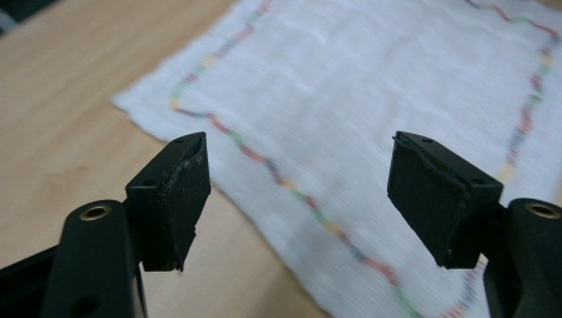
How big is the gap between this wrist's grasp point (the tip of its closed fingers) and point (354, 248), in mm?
64

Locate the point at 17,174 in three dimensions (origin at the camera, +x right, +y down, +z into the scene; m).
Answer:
(-0.176, 0.010, 0.190)

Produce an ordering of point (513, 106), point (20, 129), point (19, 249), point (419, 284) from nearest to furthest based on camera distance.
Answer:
point (419, 284)
point (19, 249)
point (513, 106)
point (20, 129)

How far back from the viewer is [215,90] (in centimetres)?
21.3

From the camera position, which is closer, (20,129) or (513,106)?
(513,106)

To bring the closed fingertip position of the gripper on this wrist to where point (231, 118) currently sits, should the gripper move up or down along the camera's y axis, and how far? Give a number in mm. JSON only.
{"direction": "up", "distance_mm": 36}

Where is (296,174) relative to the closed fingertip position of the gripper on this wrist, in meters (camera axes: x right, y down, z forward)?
(0.000, 0.002, 0.063)

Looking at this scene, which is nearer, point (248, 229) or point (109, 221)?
point (109, 221)

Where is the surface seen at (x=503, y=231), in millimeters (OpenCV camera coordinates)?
(54, 17, 69)

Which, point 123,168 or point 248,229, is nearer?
point 248,229

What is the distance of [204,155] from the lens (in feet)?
0.35

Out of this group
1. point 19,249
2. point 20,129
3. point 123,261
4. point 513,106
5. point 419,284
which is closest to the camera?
point 123,261

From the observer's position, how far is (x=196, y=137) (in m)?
0.10

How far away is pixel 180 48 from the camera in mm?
238

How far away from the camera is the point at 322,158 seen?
18.0 centimetres

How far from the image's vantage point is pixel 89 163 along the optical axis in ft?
0.62

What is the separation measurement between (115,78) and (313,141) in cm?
16.5

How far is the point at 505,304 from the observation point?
6.2cm

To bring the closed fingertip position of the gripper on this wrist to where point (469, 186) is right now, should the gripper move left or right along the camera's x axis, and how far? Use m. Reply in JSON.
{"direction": "right", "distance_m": 0.038}

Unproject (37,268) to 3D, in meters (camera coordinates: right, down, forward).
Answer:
(-0.053, 0.024, 0.062)

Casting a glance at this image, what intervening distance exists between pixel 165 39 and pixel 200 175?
0.19m

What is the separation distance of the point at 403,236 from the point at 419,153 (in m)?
0.08

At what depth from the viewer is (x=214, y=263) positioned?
0.15 m

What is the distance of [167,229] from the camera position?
0.244 ft

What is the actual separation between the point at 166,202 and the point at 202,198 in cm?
2.8

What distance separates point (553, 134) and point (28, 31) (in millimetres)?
422

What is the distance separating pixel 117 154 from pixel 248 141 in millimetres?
89
